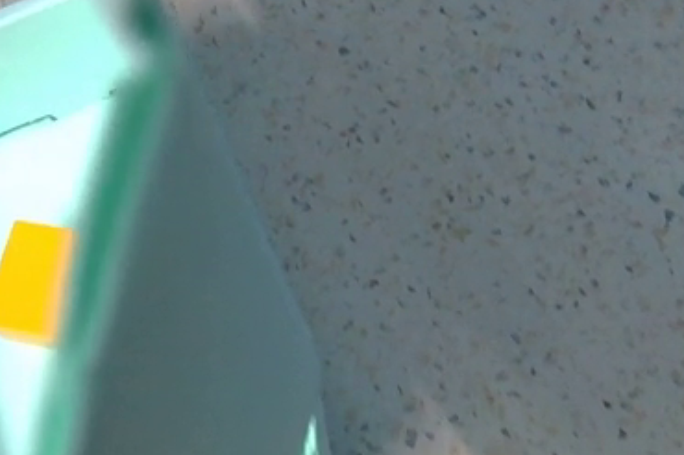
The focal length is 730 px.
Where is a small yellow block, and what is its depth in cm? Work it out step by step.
Location: (23, 307)
Edge pixels: (17, 338), (37, 224)
Span in the image = √((37 - 17)² + (338 - 224)²) = 116 px
True span ≈ 3.2 cm
Depth = focal length × true span / span in the image = 730 × 3.2 / 116 = 20.1 cm
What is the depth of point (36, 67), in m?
0.207
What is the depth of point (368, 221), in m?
0.213
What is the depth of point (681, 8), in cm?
22.1
